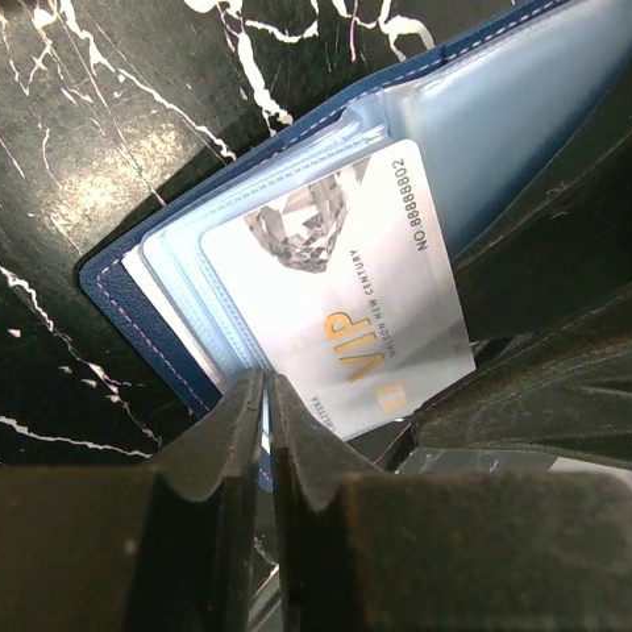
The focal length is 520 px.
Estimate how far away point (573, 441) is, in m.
0.123
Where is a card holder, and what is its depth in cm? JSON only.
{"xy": [491, 102], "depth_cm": 12.5}
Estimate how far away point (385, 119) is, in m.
0.123
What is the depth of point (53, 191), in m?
0.111
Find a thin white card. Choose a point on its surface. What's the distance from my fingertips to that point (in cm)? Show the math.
Where the fingertips would meet: pixel (263, 383), depth ≈ 14.9 cm
Thin white card: pixel (336, 270), depth ≈ 13.0 cm
Ahead = object depth - fingertip depth = 13.0 - 14.9 = -1.9 cm
Right of the fingertips ≈ 1.9 cm
Down from the fingertips ≈ -3.1 cm
Total distance = √(ahead² + right² + down²) = √((-1.9)² + 1.9² + (-3.1)²) = 4.1 cm
